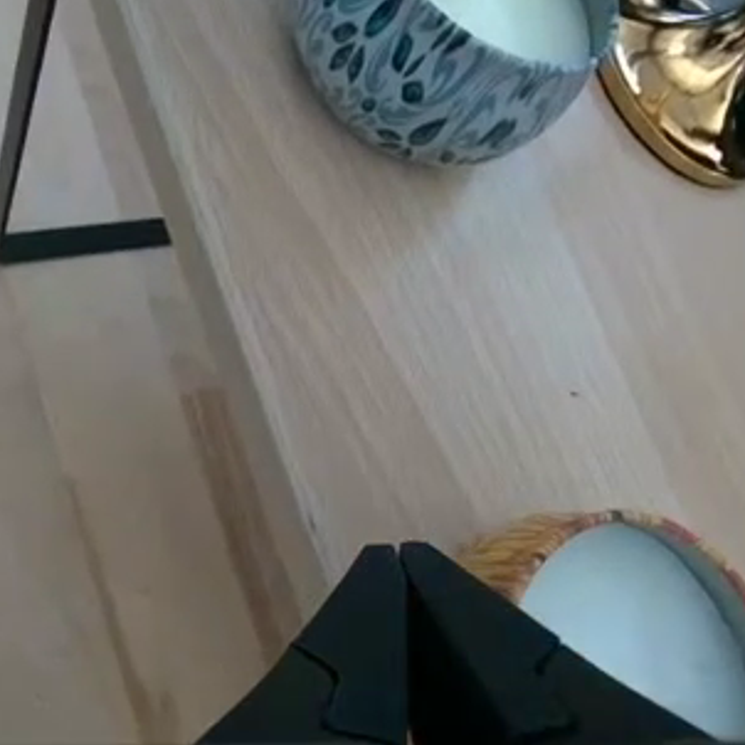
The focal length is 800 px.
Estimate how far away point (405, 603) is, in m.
0.087
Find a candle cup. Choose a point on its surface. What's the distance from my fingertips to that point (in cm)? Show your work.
Where the fingertips would meet: at (388, 572), depth ≈ 11.0 cm
Candle cup: at (447, 99), depth ≈ 14.2 cm
Ahead = object depth − fingertip depth = 14.2 − 11.0 = 3.2 cm
Right of the fingertips ≈ 1.4 cm
Down from the fingertips ≈ -7.8 cm
Straight-line distance = √(ahead² + right² + down²) = √(3.2² + 1.4² + (-7.8)²) = 8.5 cm
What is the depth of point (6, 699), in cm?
23.8
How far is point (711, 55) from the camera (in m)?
0.207
